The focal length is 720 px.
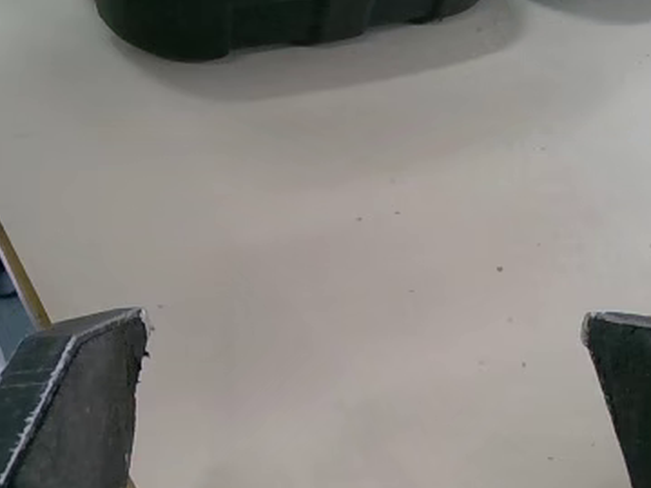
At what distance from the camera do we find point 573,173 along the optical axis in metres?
0.21

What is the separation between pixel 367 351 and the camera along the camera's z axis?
157 millimetres

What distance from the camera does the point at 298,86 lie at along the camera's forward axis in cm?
21.4

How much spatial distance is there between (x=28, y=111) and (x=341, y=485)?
0.13 m

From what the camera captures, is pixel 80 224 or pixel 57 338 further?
pixel 80 224

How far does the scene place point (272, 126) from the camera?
20.2cm

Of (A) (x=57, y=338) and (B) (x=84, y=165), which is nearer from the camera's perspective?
(A) (x=57, y=338)

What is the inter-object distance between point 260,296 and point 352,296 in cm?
2.2

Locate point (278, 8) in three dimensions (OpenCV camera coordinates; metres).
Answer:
(-0.013, -0.067, 0.209)

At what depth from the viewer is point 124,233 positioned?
0.558ft

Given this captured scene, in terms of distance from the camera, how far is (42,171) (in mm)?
180

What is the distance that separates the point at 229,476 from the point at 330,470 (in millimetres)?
20

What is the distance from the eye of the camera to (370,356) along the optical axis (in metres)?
0.16

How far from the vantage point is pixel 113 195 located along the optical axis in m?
0.18

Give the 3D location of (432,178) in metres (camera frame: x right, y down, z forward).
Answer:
(0.029, -0.018, 0.198)

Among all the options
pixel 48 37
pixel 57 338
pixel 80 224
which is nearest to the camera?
pixel 57 338

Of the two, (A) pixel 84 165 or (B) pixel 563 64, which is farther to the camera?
(B) pixel 563 64

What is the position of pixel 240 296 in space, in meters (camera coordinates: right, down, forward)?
(-0.019, 0.012, 0.163)

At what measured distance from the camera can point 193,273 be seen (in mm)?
165

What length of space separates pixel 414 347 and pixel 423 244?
33 millimetres

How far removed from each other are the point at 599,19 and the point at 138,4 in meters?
0.17

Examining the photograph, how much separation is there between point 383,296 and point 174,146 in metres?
0.07

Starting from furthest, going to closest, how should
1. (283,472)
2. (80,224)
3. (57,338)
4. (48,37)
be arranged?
(48,37)
(80,224)
(283,472)
(57,338)
